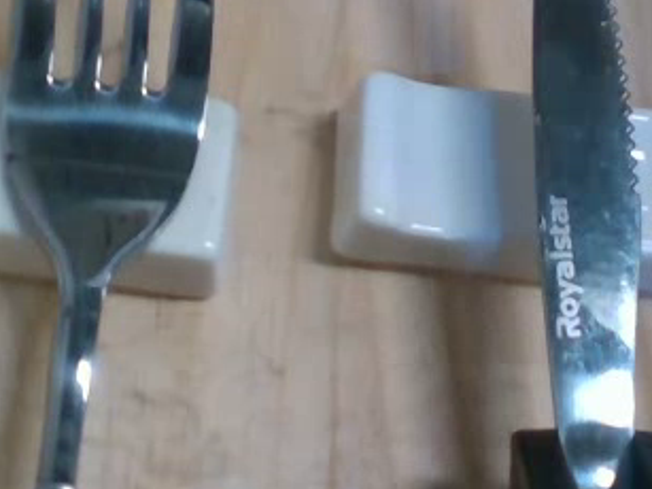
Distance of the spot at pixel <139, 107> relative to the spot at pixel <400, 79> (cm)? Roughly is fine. about 5 centimeters
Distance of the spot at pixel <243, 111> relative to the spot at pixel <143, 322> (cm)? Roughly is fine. about 5 centimeters
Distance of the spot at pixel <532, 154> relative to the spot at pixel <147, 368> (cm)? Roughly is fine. about 8 centimeters
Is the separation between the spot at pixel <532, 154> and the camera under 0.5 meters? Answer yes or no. yes
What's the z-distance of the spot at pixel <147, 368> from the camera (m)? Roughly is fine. about 0.22 meters
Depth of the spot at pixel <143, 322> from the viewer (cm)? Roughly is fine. about 22 centimeters
